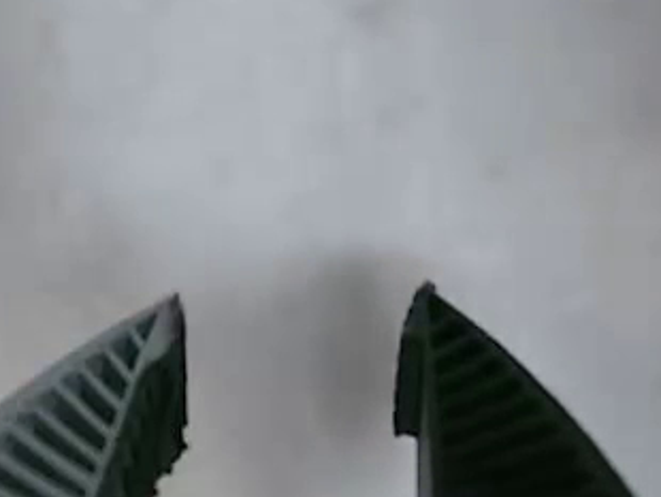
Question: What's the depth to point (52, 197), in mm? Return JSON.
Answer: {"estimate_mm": 187}

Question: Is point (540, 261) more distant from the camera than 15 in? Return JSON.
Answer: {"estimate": false}

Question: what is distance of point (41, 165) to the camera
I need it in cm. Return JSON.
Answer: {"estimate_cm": 18.7}

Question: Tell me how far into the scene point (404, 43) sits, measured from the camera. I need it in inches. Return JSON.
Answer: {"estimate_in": 6.7}

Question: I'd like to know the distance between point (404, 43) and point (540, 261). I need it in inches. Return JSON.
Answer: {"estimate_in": 1.7}

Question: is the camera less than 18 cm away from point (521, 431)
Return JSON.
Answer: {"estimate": true}

